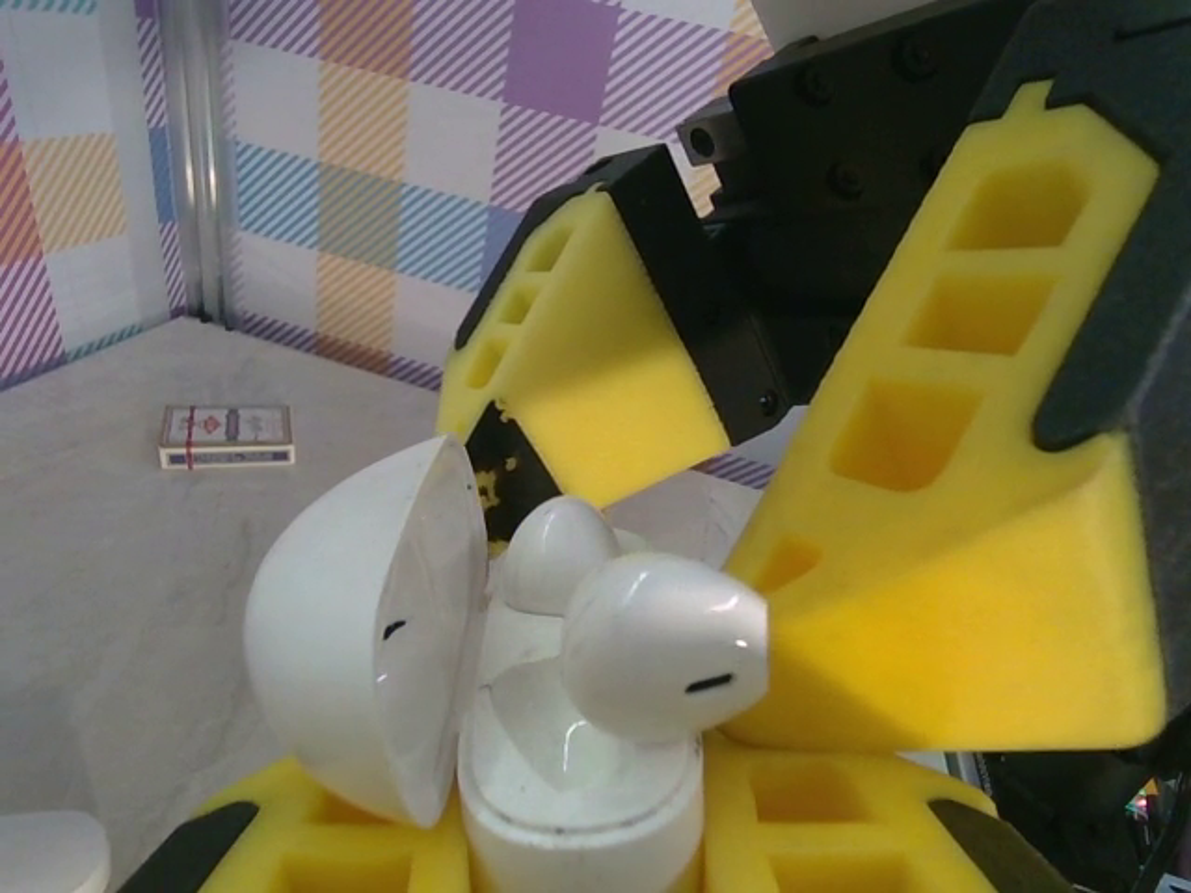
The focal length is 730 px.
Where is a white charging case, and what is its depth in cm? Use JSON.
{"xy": [579, 802], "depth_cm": 5.2}
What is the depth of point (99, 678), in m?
0.362
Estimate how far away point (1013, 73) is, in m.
0.072
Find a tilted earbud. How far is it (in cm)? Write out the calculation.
Position in the image: (661, 652)
Edge pixels: (562, 647), (769, 647)
Apparent size = 769 - 562 = 207 px
Physical size ≈ 1.6 cm
Distance = focal length × physical size / apparent size = 730 × 1.6 / 207 = 5.6 cm
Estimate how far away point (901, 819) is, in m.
0.058
